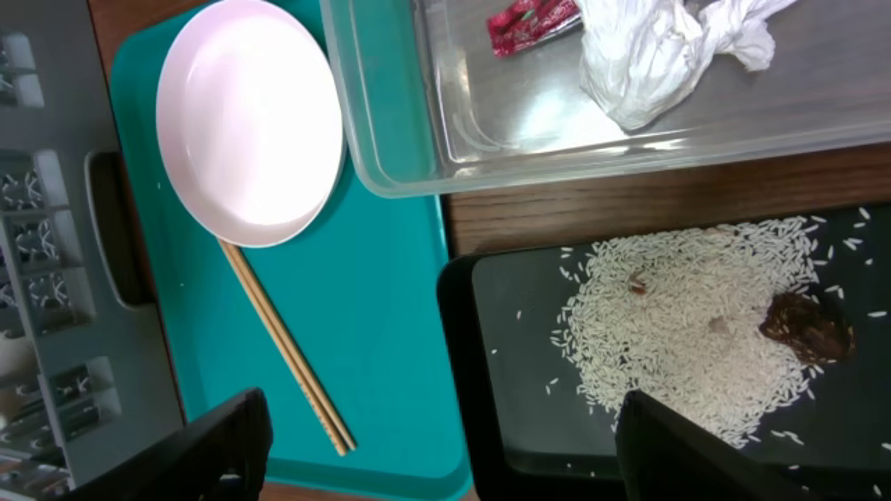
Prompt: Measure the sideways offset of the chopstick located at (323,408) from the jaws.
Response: 10.4 centimetres left

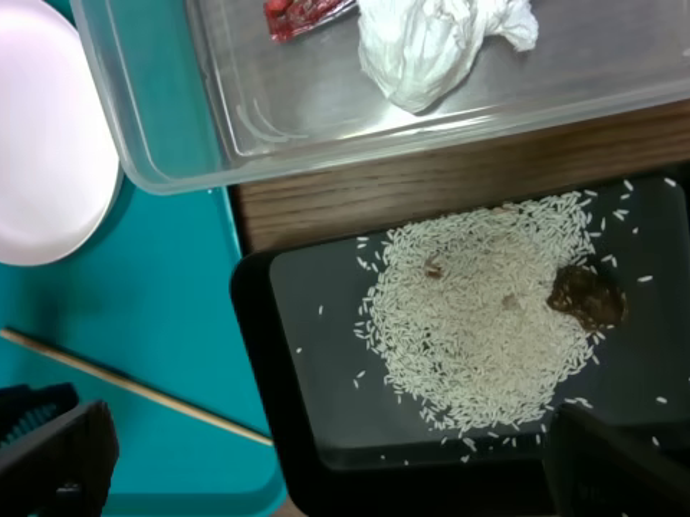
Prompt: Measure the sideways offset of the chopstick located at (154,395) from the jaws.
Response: 13.6 centimetres left

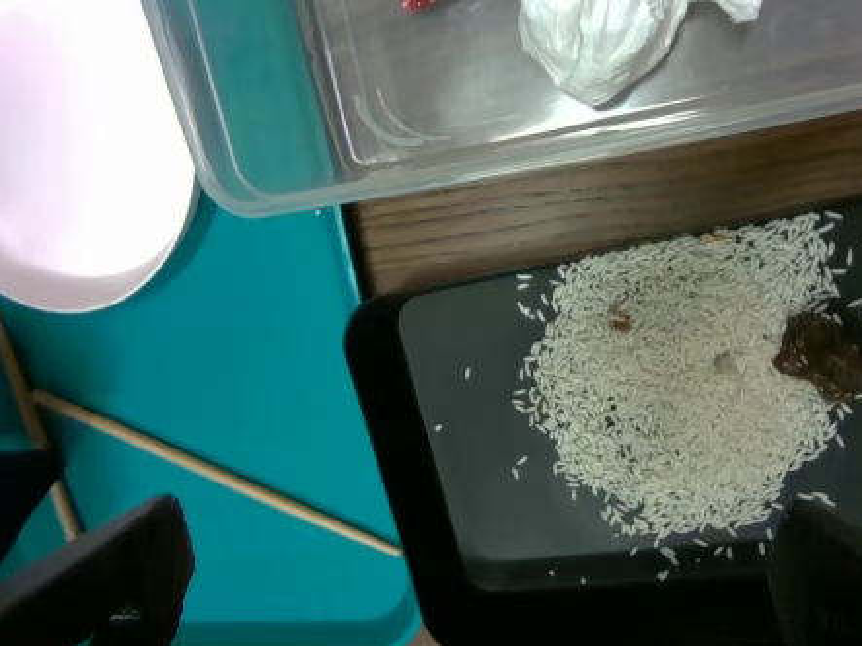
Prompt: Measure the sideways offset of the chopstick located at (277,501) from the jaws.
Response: 11.5 centimetres left

